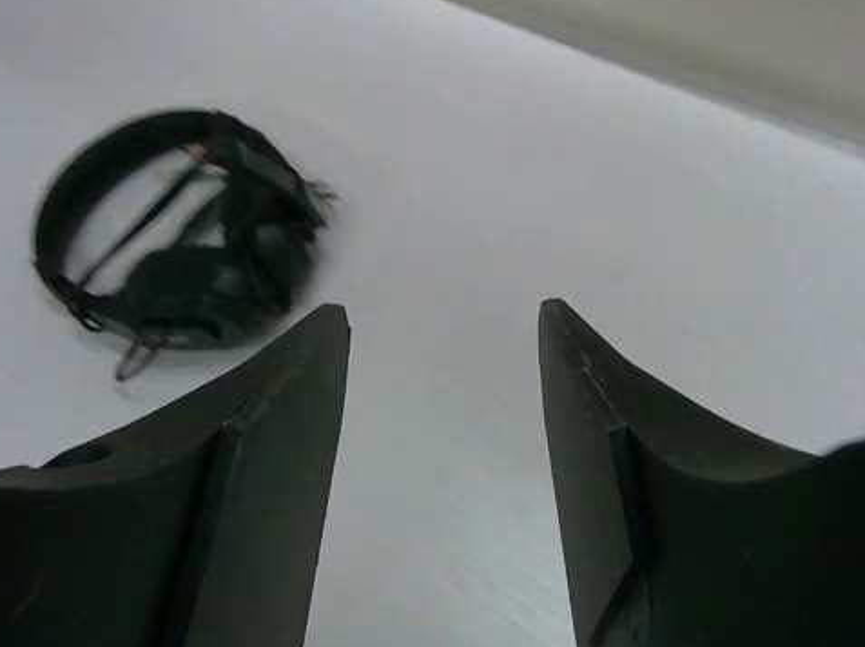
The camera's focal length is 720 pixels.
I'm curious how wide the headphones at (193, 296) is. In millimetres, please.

157

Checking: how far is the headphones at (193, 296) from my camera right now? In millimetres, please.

402

